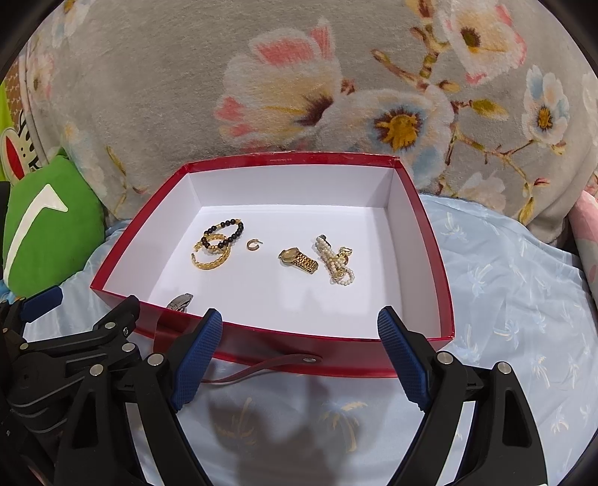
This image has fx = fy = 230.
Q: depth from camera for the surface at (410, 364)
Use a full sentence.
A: The surface at (410, 364) is at a depth of 7.1 centimeters.
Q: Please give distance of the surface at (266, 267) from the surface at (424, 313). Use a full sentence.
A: Measured point to point, the surface at (266, 267) and the surface at (424, 313) are 18.5 centimeters apart.
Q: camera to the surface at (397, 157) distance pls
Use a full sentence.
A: The surface at (397, 157) appears at a camera distance of 27.0 centimeters.
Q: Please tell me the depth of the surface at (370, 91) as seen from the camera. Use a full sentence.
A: From the lens, the surface at (370, 91) is about 23.9 centimeters away.
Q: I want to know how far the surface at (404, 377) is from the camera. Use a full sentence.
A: The camera sees the surface at (404, 377) at a depth of 7.4 centimeters.
